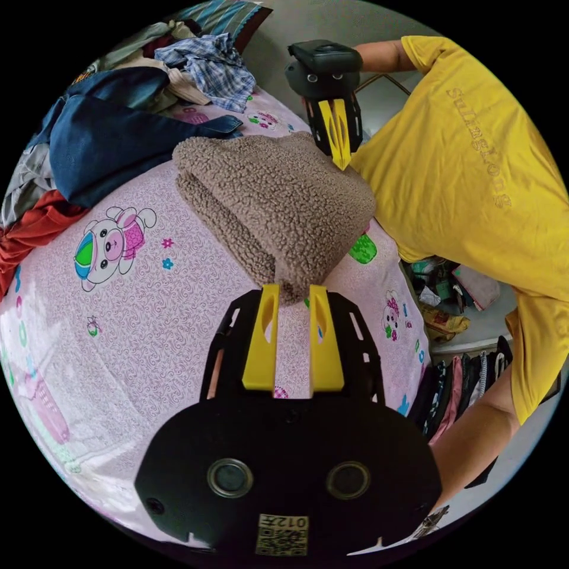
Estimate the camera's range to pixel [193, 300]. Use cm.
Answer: 19 cm
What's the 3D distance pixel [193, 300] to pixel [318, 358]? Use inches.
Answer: 7 in
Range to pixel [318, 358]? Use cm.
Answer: 7 cm
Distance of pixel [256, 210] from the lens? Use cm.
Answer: 17 cm
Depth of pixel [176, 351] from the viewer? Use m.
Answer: 0.17 m
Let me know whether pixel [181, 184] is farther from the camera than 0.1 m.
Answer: yes
